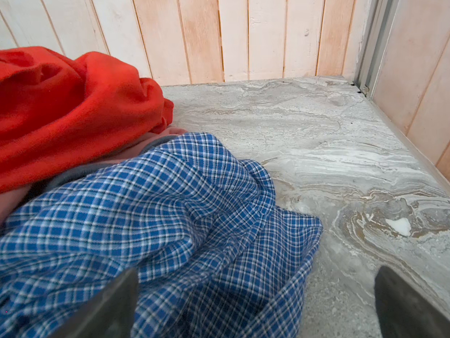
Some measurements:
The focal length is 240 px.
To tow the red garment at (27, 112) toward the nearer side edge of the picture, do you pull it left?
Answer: Yes.
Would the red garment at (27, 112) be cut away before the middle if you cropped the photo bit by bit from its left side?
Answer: Yes.
